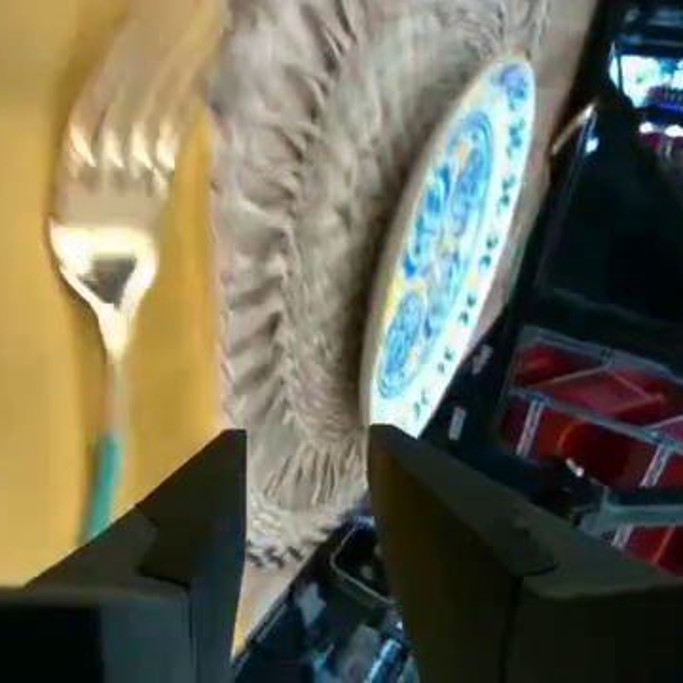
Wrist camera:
Move the jaws to point at the fork at pixel (139, 105): how far each way?
[1] left: 34mm, then down: 59mm
[2] right: 34mm, then down: 59mm
[3] left: 34mm, then up: 59mm
[4] right: 34mm, then up: 59mm
[3] left: 34mm, then up: 59mm
Across and up/down, how far is the teal handle at pixel (101, 503) from where the TCP is pointing?
[1] right: 49mm, then up: 33mm
[2] left: 49mm, then up: 33mm
[3] left: 49mm, then down: 33mm
[4] right: 49mm, then down: 33mm
[3] left: 49mm, then down: 33mm
How far must I push the gripper forward so the fingertips line up with the fork at pixel (139, 105)?
[1] 62mm
[2] 96mm
[3] 151mm
[4] 39mm
[4] 39mm
How far forward, along the gripper's axis, is the teal handle at pixel (101, 503) from the tips of the jaws?
[1] 34mm
[2] 59mm
[1] 34mm
